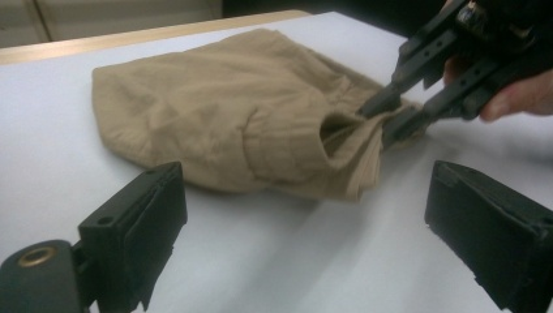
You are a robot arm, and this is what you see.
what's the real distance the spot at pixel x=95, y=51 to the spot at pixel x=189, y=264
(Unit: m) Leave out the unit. 0.305
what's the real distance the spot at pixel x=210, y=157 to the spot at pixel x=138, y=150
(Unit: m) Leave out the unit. 0.064
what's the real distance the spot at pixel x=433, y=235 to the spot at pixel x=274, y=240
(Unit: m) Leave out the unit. 0.114
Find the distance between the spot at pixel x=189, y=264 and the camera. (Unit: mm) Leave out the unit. 160
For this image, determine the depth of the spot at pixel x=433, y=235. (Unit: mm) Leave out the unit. 199
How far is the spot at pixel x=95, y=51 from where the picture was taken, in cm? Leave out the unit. 33.4
